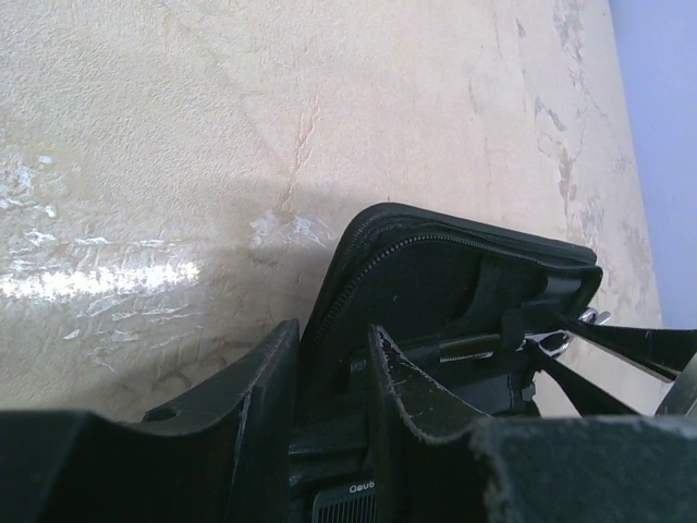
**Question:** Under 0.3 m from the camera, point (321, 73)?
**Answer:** Yes

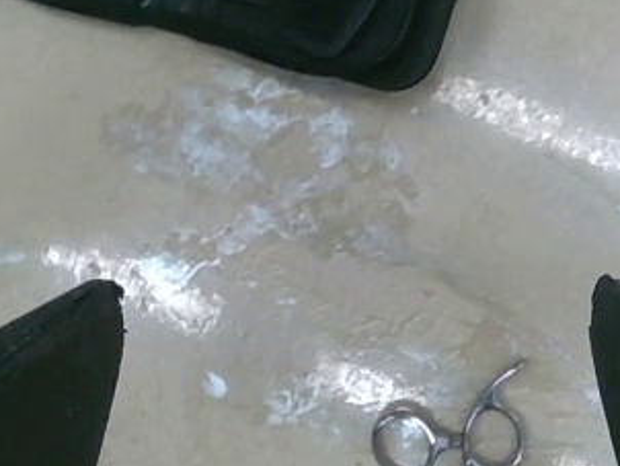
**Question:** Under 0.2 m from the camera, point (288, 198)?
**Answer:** No

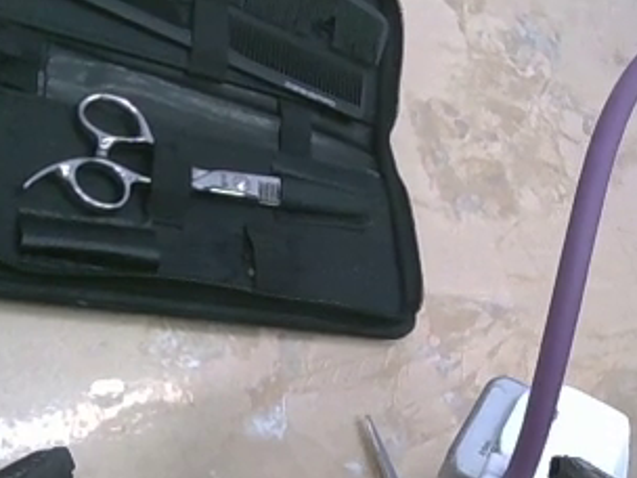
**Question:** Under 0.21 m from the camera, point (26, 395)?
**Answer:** No

